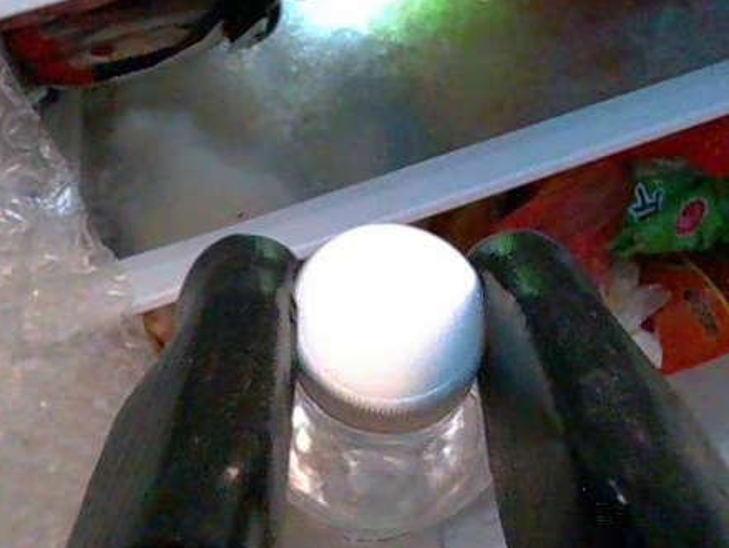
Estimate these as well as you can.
- Give me the range from the camera to pixel [666, 273]. Round it. Reply in plain English.
- I'd say 48 centimetres.
- Tell me the distance between the camera and pixel [170, 361]. Round it. Reply in plain English.
- It's about 7 centimetres away.
- Let me know the depth of pixel [455, 454]. Round it. Reply in plain English.
- I'd estimate 11 centimetres.
- Ranking pixel [299, 326] and pixel [538, 32] by distance from the camera, which comes out farther? Reply in plain English.
- Pixel [538, 32] is further.
